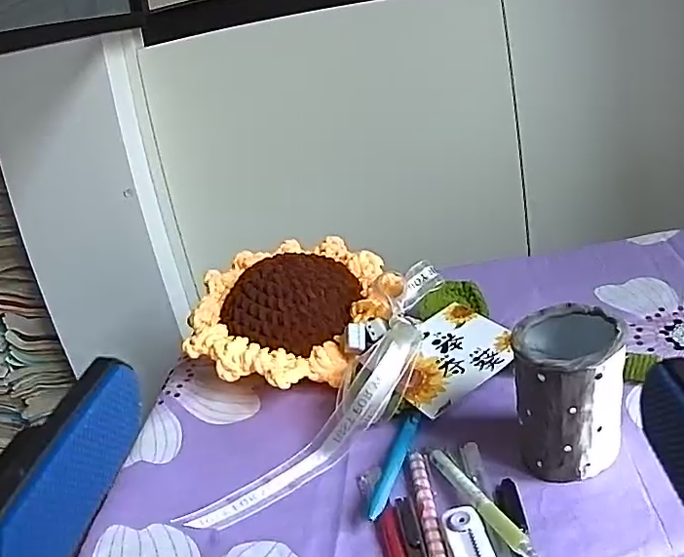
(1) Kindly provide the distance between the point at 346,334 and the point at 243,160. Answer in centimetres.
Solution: It's about 42.9 cm.
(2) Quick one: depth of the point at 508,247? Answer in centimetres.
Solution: 87.4 cm, roughly.
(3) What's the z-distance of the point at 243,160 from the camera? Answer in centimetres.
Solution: About 83.8 cm.
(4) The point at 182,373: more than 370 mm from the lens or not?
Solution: yes
